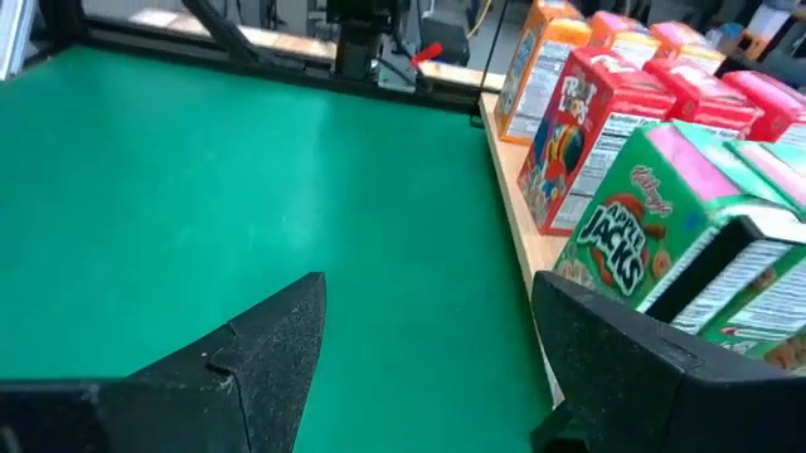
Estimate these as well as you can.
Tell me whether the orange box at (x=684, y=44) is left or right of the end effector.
right

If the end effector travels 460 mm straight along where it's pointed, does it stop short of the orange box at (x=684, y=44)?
no

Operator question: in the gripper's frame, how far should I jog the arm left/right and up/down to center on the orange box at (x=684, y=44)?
238 mm to the right, 78 mm up

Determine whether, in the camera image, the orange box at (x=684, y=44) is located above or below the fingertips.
above

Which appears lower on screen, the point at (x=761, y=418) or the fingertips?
the point at (x=761, y=418)

